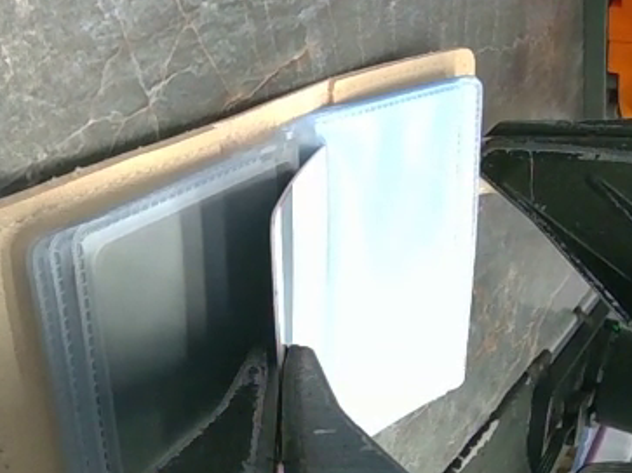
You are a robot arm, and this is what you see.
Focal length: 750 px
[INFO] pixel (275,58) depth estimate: 15.6 cm
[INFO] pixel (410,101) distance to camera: 18.0 cm
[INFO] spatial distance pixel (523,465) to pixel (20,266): 34.9 cm
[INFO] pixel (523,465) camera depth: 39.8 cm
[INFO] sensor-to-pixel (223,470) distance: 8.5 cm
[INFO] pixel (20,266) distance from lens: 10.7 cm
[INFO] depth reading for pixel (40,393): 11.3 cm
